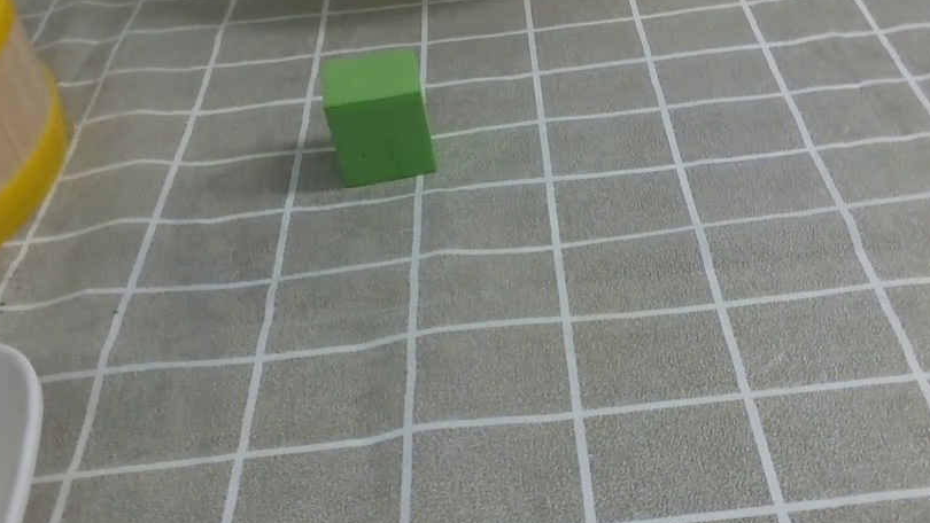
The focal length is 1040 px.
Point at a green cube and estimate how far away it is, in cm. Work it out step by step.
Location: (371, 83)
Endpoints: (365, 55), (387, 180)
Size in the image = sqrt((387 - 365)^2 + (180 - 55)^2) = 127 px
Real size ≈ 4.8 cm
Depth = focal length * real size / size in the image = 1040 * 4.8 / 127 = 39.3 cm
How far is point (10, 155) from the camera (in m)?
0.395
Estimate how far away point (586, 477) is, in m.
0.285
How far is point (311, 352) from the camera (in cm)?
33.4
